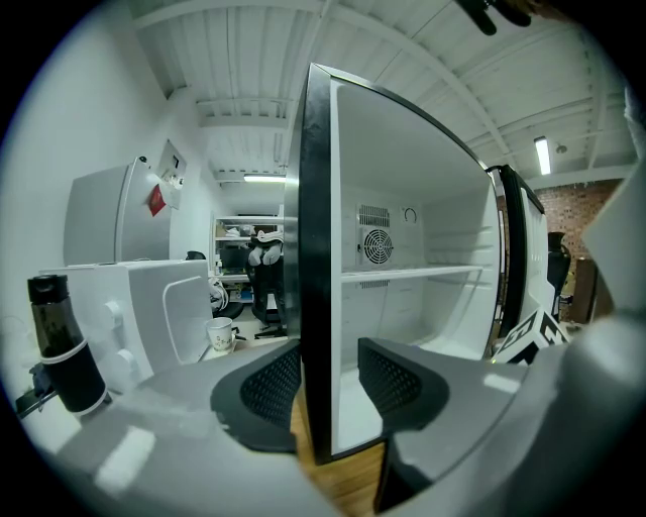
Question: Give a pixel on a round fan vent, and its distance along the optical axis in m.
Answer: <375, 246>, 0.3 metres

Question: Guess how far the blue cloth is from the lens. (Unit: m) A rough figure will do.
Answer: I don't see the blue cloth anywhere in the frame.

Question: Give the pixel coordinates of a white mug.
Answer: <222, 333>

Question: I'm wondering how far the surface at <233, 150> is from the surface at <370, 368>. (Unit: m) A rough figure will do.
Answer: about 3.3 metres

